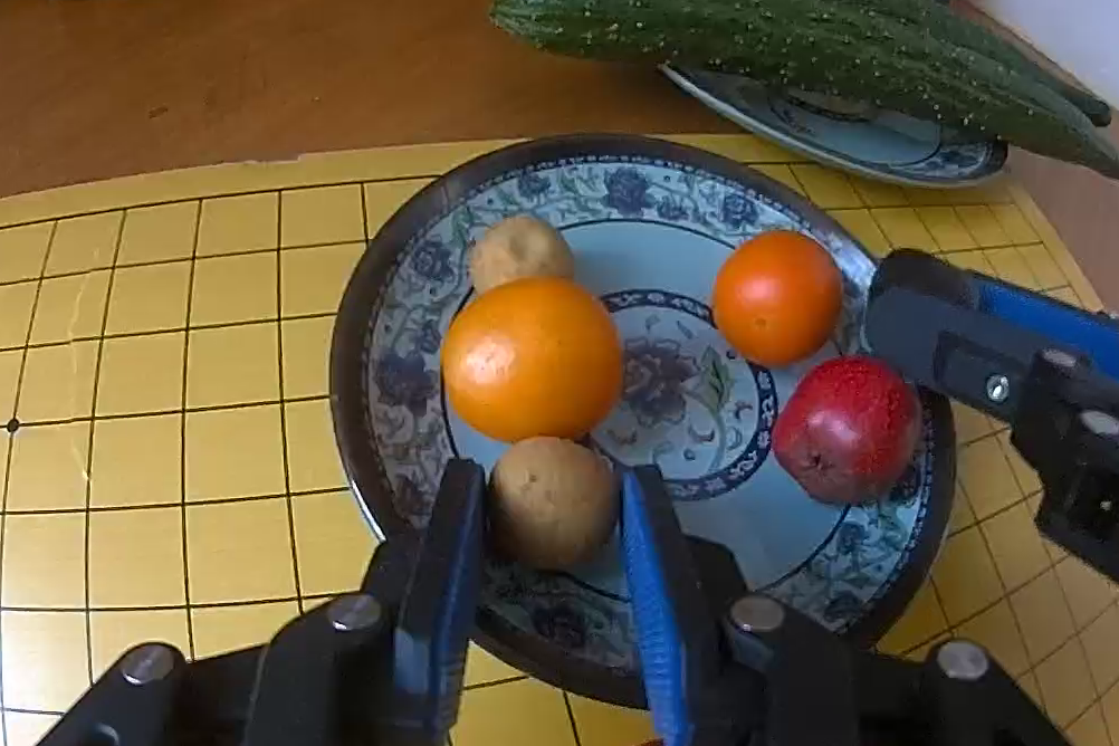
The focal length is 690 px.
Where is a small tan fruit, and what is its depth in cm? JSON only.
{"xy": [555, 501], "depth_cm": 11.4}
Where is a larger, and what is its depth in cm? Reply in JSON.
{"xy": [533, 360], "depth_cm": 12.5}
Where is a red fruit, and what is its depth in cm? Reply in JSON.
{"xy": [849, 429], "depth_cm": 12.8}
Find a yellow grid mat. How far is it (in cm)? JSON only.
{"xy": [73, 438], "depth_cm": 12.9}
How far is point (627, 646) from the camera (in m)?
0.117
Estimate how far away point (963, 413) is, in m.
0.175
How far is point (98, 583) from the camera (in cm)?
11.2
